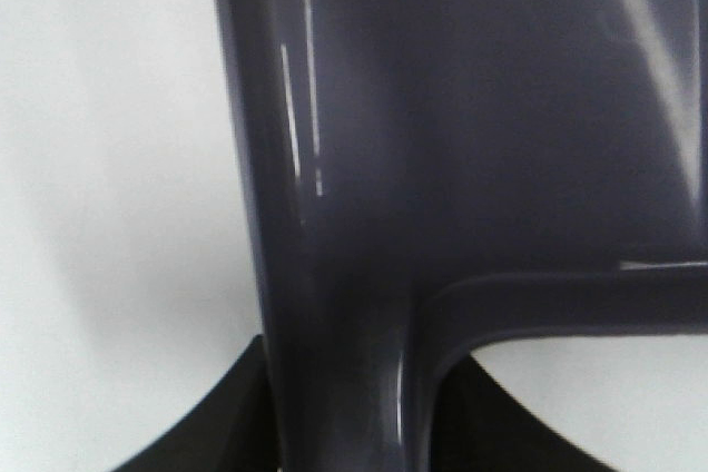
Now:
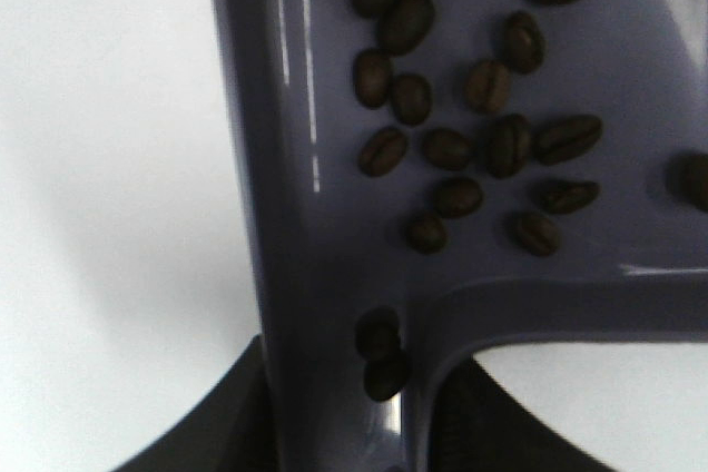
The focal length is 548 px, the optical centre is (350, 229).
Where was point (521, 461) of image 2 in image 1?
on the gripper
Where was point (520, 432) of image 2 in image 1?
on the gripper
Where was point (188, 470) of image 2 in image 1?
on the gripper
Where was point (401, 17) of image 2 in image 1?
out of view
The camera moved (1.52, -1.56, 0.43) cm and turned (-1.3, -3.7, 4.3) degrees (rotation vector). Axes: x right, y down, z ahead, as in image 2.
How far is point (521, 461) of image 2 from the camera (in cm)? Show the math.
Match in image 1: it moves with the camera, so can't triangulate
Depth by eye ≈ 7.2 cm
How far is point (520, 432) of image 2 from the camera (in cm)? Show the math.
Match in image 1: it moves with the camera, so can't triangulate
Depth by eye ≈ 8.0 cm
